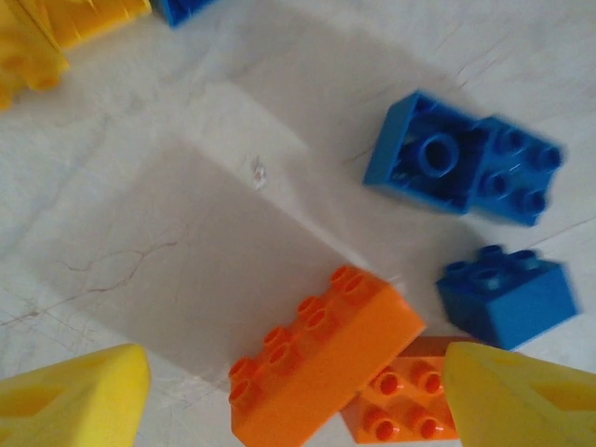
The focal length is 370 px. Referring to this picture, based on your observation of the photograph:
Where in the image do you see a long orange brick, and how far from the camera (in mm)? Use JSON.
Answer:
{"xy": [321, 368], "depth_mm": 107}

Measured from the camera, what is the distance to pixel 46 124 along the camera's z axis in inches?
4.65

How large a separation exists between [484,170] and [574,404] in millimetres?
76

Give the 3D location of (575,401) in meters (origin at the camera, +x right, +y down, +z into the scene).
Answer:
(0.054, 0.034, 0.069)

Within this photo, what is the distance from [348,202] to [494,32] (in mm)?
90

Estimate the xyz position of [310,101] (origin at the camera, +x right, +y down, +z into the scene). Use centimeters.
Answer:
(0.6, -4.5, 13.2)

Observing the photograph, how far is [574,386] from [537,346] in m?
0.105

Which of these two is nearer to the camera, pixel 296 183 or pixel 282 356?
pixel 282 356

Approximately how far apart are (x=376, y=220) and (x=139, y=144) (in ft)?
0.294

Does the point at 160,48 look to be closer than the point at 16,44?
No

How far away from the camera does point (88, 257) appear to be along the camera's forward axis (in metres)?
0.123

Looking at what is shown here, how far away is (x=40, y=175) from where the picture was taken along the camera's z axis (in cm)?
11.9

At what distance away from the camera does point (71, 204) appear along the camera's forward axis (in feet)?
0.397

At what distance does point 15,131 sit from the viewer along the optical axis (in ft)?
0.383

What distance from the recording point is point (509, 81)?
146 mm

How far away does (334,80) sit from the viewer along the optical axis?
0.133 metres

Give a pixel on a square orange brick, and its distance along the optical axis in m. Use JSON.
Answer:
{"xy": [400, 412], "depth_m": 0.126}

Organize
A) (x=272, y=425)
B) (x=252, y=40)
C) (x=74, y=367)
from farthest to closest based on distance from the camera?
(x=252, y=40)
(x=272, y=425)
(x=74, y=367)

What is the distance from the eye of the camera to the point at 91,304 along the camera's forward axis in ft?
0.408
